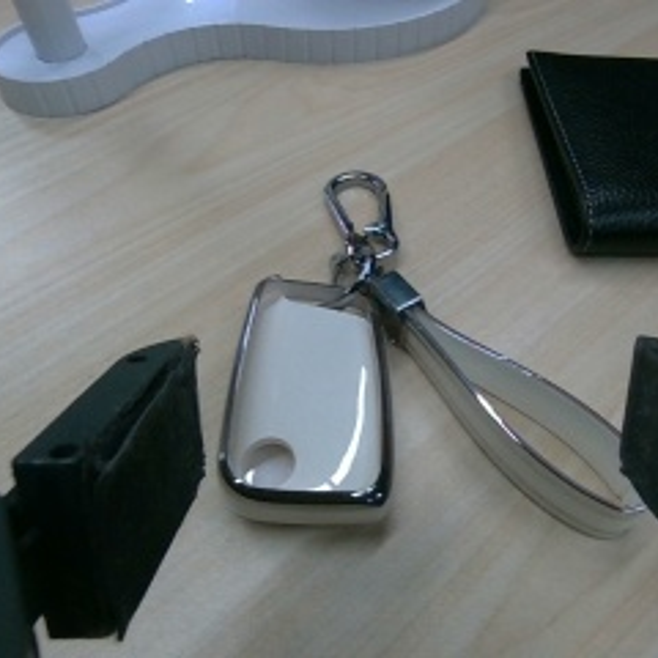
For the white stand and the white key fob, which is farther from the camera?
the white stand
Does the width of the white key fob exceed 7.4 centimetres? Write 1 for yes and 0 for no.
0
